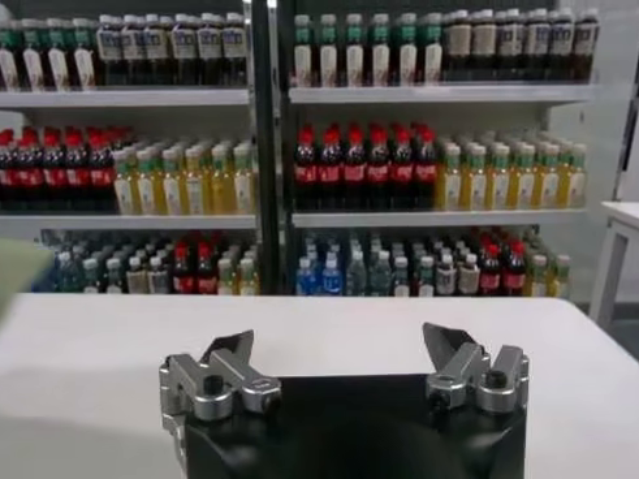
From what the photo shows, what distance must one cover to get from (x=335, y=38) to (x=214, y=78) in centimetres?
37.0

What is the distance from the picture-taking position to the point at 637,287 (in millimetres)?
1992

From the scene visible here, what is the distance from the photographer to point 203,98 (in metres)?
1.231

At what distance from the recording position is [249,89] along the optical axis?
1139 millimetres

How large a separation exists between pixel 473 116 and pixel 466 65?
1.076ft

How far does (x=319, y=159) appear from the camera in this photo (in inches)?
51.32

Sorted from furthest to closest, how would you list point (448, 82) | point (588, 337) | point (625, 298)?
point (625, 298)
point (448, 82)
point (588, 337)

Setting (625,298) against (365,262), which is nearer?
(365,262)

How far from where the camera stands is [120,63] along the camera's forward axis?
4.135ft

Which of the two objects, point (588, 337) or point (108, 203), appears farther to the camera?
point (108, 203)

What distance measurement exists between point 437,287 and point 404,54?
2.264 feet

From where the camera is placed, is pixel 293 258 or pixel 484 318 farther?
pixel 293 258

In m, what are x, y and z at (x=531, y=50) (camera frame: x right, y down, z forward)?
(0.596, -0.531, 1.195)

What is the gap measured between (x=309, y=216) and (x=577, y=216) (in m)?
0.791

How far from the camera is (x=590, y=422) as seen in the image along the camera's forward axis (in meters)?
0.359

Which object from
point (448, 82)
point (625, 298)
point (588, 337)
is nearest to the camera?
point (588, 337)

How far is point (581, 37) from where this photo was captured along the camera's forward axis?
1176 mm

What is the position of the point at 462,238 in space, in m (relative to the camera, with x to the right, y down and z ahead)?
(0.495, -0.002, 1.480)

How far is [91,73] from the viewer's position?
1262 millimetres

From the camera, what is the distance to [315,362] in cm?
45.7

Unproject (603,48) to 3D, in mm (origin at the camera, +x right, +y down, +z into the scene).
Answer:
(798, -536, 1190)

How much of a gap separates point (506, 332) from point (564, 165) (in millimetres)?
953

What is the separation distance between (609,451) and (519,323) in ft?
0.657
